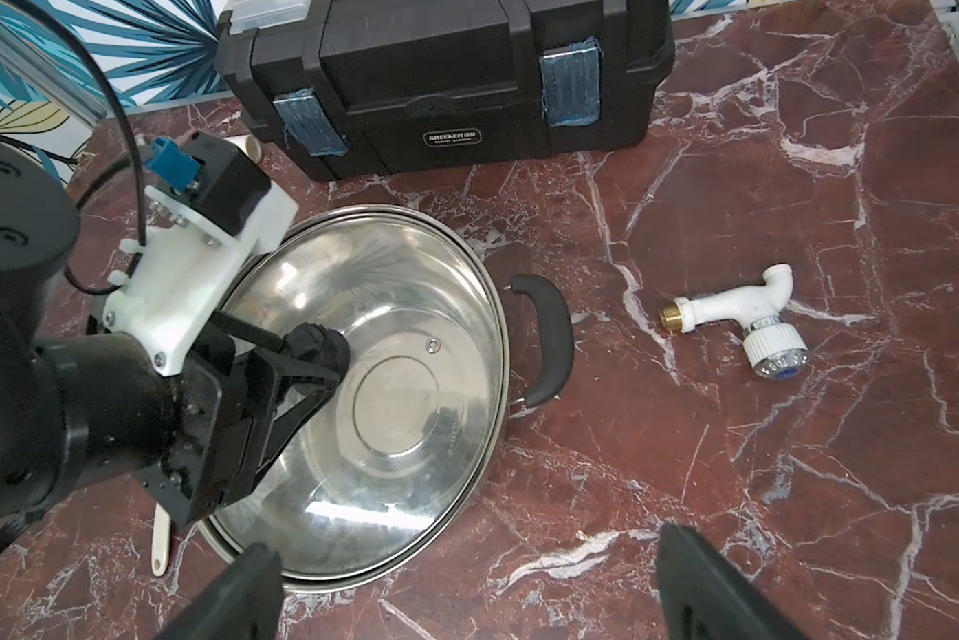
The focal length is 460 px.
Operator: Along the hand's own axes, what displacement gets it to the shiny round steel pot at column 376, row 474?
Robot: Left: 8.5 centimeters, down: 23.9 centimeters, forward: 23.9 centimeters
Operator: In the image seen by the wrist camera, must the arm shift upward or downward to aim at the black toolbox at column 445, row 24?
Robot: Up
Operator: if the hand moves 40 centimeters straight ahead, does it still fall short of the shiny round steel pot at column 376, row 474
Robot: No
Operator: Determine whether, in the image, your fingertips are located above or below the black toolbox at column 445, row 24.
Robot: Below
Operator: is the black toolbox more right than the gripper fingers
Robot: No
